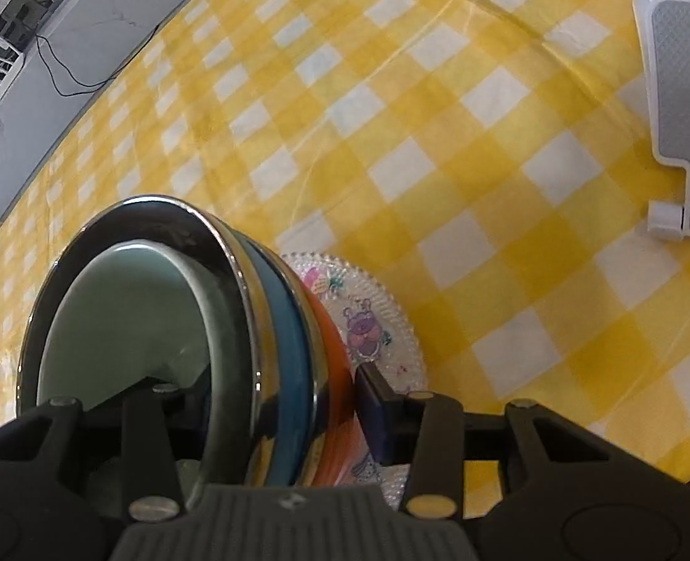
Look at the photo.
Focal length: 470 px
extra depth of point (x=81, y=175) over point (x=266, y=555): 398 millimeters
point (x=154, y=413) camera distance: 83 millimeters
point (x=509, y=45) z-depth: 230 millimeters
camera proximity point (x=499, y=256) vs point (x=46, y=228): point (x=499, y=256)
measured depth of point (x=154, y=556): 45 millimeters
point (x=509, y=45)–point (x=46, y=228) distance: 491 millimeters
